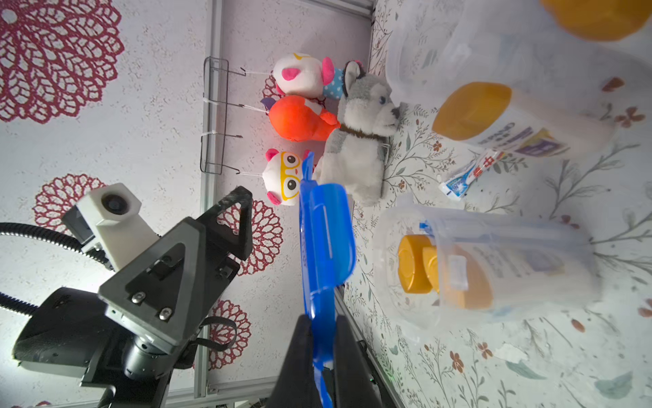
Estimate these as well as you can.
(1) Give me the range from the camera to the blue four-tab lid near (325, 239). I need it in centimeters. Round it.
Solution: 9
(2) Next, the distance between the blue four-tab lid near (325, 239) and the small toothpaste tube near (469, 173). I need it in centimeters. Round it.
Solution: 24
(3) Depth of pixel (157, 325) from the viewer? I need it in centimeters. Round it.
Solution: 16
